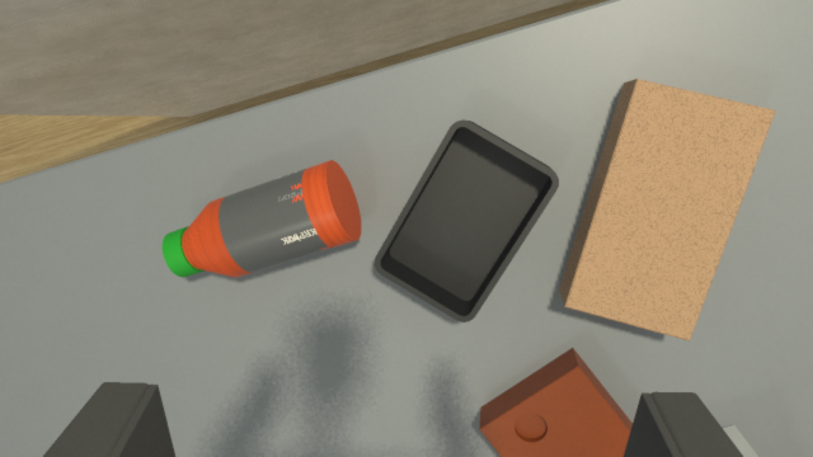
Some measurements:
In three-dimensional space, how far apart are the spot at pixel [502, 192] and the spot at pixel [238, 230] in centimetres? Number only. 15.7
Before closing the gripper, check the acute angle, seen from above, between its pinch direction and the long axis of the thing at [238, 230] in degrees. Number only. 20
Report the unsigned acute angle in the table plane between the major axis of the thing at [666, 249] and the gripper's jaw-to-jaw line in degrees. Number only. 78
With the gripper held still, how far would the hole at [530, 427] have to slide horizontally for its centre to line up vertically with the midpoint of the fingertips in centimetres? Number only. 13.2
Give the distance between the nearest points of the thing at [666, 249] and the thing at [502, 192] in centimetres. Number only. 2.2
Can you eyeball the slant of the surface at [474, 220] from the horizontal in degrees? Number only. 0
